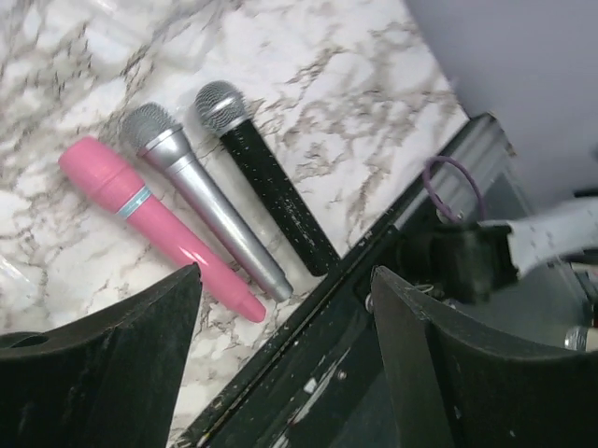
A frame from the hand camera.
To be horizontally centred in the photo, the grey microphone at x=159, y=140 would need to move right.
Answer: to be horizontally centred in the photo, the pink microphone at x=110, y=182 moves right.
